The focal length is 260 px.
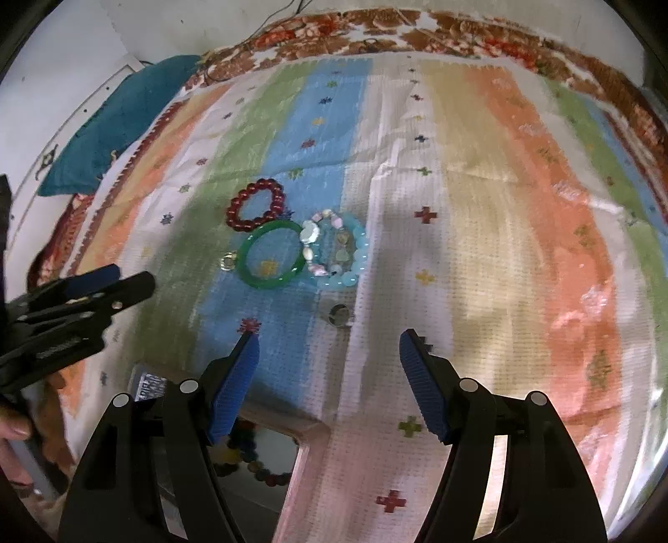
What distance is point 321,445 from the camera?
14.4 cm

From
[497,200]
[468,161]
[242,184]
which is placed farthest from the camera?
[242,184]

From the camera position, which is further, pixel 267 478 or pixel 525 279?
pixel 525 279

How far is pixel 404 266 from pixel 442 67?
45.5 cm

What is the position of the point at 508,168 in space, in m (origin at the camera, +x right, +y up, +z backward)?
(0.196, 0.117, -0.220)

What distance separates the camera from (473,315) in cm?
17.4

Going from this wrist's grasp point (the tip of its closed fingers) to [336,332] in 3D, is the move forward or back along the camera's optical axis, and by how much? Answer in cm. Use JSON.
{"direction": "forward", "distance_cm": 6.4}

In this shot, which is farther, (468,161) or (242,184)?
(242,184)

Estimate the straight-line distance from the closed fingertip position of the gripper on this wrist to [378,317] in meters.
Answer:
0.068

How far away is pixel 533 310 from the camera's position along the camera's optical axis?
16.3 centimetres

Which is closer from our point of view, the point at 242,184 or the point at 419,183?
the point at 419,183

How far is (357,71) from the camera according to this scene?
374 mm

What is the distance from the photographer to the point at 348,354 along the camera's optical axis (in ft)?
0.601

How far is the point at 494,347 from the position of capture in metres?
0.159

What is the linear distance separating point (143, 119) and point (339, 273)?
77.5 cm

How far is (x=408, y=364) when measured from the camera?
10.4 cm

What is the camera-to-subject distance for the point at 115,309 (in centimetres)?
10.9

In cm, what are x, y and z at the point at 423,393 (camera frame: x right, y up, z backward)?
(3.4, -4.5, -8.5)

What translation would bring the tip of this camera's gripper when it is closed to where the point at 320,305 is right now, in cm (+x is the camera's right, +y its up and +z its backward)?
(-1.2, 1.0, -7.7)

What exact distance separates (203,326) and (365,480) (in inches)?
7.56

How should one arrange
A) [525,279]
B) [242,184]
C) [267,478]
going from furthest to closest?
[242,184] > [525,279] > [267,478]

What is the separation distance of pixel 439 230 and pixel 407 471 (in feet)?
0.628

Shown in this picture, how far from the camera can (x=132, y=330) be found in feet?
0.740

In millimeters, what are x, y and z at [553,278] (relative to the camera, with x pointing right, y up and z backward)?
(197, -5, -167)

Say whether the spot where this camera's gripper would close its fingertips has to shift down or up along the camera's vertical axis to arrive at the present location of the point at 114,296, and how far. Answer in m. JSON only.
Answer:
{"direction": "up", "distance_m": 0.023}

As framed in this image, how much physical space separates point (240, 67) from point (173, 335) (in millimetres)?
728

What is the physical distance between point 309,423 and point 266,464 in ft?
0.185
